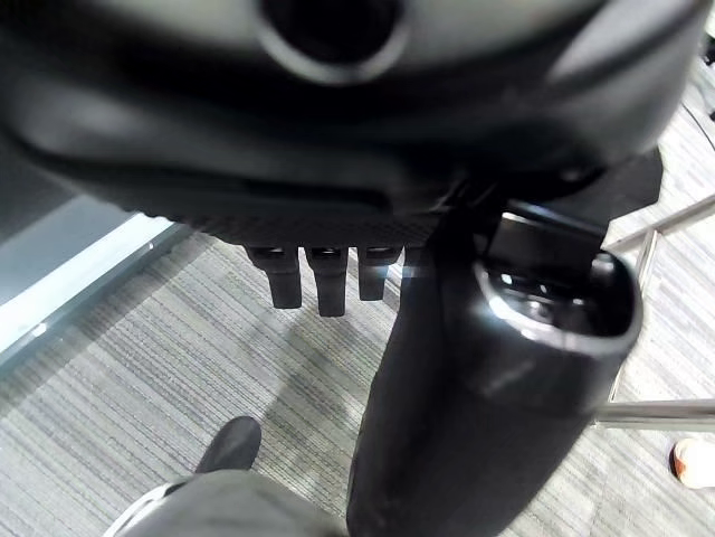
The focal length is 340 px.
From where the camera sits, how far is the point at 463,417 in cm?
6.8

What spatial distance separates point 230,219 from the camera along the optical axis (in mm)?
77

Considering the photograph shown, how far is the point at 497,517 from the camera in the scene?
9.4 centimetres

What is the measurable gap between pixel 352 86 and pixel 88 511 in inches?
25.53

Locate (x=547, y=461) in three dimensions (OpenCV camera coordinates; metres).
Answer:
(0.045, 0.047, 0.088)

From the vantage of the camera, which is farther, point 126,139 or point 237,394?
point 237,394

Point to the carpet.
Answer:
(133, 382)

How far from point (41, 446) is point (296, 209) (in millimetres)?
628

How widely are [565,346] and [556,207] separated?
0.109 ft

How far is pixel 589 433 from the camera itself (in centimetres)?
65.5

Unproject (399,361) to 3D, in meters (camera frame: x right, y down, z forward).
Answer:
(0.006, 0.019, 0.080)

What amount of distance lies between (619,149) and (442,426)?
0.062m

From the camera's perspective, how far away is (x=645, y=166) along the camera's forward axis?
2.60 inches

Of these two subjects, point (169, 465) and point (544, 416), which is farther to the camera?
point (169, 465)

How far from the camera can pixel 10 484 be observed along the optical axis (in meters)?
0.434

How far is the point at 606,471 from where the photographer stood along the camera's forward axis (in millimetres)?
647

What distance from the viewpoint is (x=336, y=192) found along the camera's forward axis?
0.067m

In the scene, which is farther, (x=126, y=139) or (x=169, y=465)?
(x=169, y=465)
